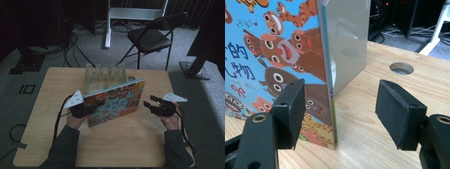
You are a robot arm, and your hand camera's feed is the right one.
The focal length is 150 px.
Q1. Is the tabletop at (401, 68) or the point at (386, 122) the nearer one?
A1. the point at (386, 122)

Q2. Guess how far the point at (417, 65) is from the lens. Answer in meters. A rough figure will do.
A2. 0.35 meters

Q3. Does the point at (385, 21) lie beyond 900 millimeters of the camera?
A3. yes

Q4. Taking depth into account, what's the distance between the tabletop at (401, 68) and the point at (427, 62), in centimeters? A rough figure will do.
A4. 6 centimeters

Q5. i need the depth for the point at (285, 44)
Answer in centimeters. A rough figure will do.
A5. 13 centimeters

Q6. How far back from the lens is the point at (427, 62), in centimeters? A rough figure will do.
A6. 36 centimeters

